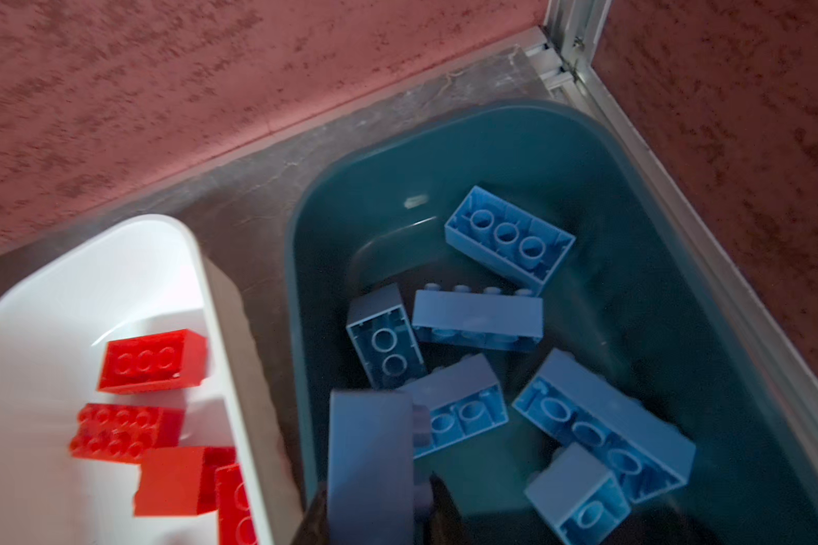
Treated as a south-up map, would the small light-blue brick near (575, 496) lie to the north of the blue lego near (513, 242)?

yes

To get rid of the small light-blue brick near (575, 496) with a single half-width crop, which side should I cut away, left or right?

right

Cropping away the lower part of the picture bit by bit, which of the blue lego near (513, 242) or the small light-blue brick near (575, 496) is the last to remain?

the blue lego

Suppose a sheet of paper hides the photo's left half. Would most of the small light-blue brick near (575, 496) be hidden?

no

